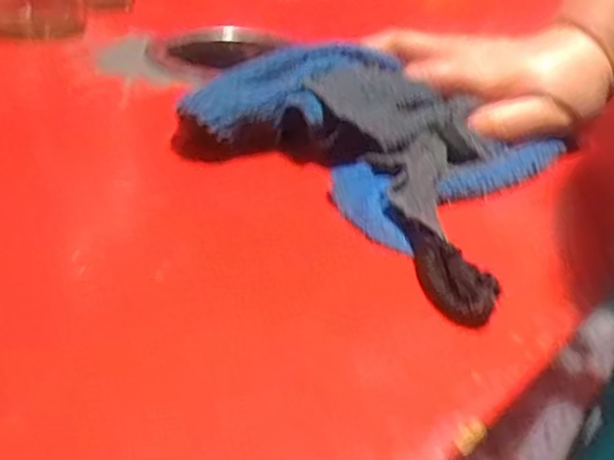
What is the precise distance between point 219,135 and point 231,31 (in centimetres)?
22.1

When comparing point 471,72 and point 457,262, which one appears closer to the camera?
point 457,262

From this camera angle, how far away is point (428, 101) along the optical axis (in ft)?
0.972

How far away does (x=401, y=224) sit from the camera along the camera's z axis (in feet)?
0.751

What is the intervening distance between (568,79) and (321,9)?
46.9 centimetres

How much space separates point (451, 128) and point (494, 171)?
3.1 centimetres

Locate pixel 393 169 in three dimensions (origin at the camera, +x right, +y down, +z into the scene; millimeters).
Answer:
(36, -25, 256)

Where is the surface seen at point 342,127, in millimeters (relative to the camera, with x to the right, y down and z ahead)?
(16, -45, 271)

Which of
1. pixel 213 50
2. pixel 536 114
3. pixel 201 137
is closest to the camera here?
pixel 201 137

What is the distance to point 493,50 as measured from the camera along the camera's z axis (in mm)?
317

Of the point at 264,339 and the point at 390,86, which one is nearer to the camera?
the point at 390,86

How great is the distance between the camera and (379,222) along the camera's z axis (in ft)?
0.780

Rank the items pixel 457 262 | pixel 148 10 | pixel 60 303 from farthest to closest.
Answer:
pixel 148 10, pixel 60 303, pixel 457 262

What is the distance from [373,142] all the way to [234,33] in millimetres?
239

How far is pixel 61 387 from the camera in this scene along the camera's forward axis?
41.1 cm

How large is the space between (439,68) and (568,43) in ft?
0.239

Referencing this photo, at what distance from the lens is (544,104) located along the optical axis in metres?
0.301

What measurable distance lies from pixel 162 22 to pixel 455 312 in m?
0.582

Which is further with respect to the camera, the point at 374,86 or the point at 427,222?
the point at 374,86

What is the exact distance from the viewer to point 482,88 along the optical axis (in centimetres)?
30.8

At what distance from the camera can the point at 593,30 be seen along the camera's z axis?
1.067 ft

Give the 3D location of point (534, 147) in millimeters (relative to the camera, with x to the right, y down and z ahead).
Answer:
(109, -39, 298)

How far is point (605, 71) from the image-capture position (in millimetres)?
316
